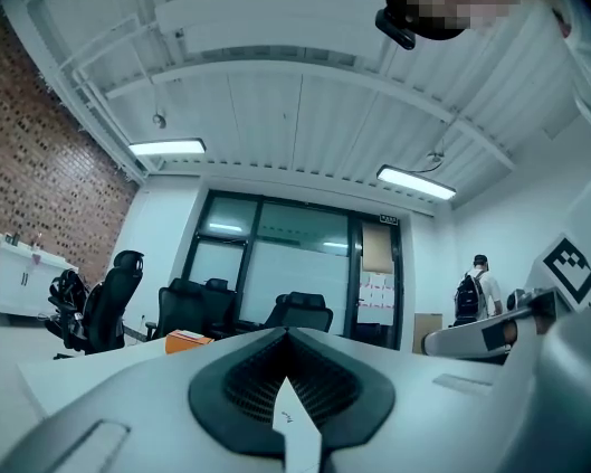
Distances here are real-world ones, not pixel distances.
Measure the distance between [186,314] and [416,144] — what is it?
10.676ft

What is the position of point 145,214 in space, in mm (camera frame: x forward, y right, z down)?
(2183, -2455, -410)

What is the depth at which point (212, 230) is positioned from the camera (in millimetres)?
2559

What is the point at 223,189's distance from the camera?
2767mm

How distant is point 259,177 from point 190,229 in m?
1.351

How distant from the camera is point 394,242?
2.823 metres

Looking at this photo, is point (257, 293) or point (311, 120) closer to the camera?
point (311, 120)

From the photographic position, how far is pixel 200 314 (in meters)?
1.463

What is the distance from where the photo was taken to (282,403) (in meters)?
0.310

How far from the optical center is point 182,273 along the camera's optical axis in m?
2.185

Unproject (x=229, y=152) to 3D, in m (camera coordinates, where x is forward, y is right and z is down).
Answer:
(2.285, -0.969, -1.273)

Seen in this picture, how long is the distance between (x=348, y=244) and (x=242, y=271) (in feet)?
5.630

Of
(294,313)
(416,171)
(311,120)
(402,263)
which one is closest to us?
(294,313)

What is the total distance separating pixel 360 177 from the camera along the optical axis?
2.504m

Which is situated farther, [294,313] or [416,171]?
[416,171]

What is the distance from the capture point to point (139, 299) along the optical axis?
5.678 feet

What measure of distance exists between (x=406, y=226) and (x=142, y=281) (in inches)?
169.86

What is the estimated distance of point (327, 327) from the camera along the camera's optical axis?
137.9 centimetres

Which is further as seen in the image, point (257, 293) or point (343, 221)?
point (343, 221)

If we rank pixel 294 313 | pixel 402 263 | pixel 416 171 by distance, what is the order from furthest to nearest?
pixel 402 263
pixel 416 171
pixel 294 313

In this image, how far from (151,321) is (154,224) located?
4.814 feet

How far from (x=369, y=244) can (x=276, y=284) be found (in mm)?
1672

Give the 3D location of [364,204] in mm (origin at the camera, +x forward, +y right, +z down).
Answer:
(2708, 1155, -547)
